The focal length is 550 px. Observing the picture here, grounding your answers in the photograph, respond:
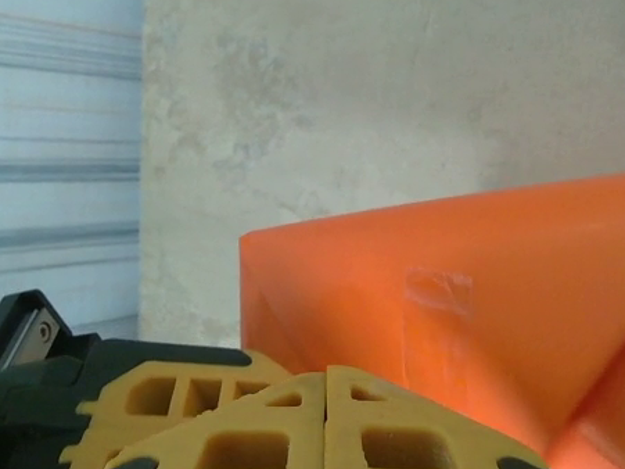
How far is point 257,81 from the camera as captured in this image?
0.42 metres

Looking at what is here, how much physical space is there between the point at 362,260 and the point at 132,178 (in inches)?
21.96

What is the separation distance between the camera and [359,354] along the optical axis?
131 millimetres

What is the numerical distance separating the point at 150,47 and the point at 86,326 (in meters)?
0.33

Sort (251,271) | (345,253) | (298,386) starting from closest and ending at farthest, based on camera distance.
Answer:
(298,386), (345,253), (251,271)

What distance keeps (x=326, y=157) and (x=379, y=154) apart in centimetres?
4.8

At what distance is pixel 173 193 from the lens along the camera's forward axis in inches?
21.10

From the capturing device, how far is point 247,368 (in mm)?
139

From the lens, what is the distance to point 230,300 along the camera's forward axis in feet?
1.55

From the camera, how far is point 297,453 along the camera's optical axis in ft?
0.22

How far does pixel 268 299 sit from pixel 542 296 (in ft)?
0.28

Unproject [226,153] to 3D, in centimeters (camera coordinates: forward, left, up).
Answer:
(45.9, 7.2, 6.9)

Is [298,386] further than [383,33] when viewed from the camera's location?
No

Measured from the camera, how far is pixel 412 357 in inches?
4.62

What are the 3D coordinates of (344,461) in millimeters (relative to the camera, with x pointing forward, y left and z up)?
(65, -4, -26)

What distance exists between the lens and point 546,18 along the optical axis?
0.24m

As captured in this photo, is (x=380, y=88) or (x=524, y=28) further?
(x=380, y=88)

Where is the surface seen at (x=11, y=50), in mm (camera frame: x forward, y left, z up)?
(533, 298, 182)

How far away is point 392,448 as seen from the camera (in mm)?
75

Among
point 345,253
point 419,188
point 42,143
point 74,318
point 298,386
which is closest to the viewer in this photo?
point 298,386

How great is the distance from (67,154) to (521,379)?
0.59 m

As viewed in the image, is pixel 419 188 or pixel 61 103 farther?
pixel 61 103

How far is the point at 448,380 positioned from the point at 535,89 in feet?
0.61
